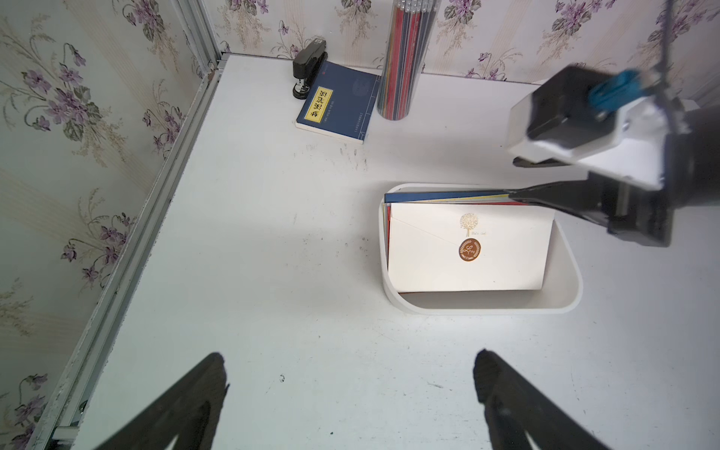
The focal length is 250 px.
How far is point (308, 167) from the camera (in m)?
0.428
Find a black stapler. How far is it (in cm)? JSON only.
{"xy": [311, 57], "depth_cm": 48.4}
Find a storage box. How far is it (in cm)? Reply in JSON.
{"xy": [556, 299], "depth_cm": 32.7}
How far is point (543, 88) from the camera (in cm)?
15.0
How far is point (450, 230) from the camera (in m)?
0.314
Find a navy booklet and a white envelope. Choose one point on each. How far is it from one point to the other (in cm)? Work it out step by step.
Navy booklet: pixel (338, 107), depth ≈ 48.7 cm
White envelope: pixel (428, 266), depth ≈ 32.0 cm
Offset across the image ≈ 28.9 cm
Depth offset = 48.7 - 32.0 = 16.7 cm
Total distance = √(offset across the image² + depth offset²) = √(28.9² + 16.7²) = 33.4 cm
